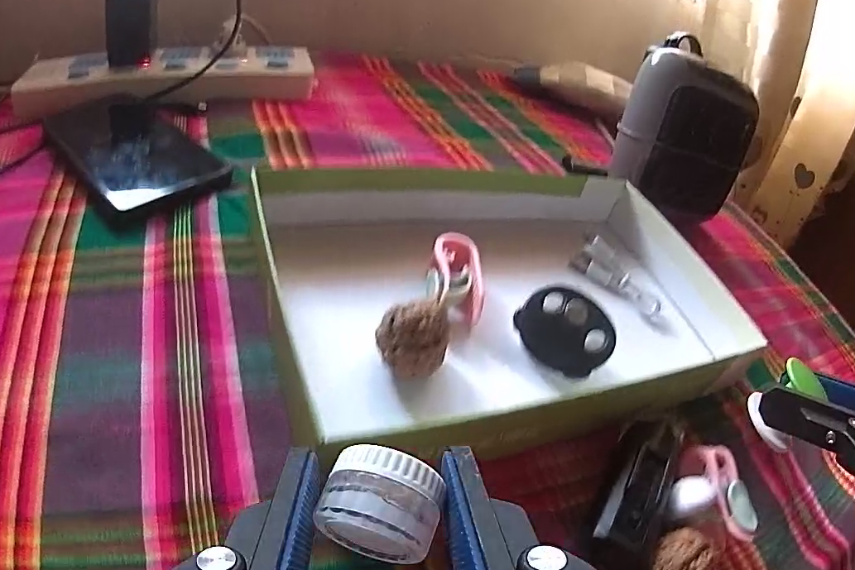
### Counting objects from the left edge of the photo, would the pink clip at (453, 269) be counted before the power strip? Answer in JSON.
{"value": "no"}

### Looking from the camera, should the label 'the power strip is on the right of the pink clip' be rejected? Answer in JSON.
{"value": "yes"}

